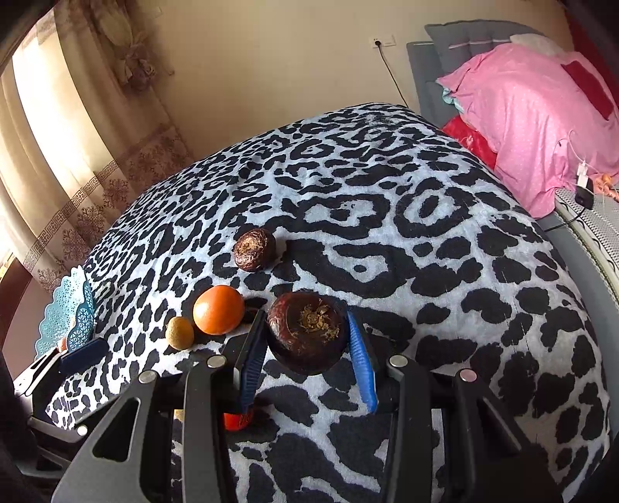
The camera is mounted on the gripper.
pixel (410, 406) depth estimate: 5.5 cm
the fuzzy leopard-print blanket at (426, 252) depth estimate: 16.1 cm
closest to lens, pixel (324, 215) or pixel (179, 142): pixel (324, 215)
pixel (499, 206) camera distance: 15.5 cm
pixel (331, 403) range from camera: 11.8 cm
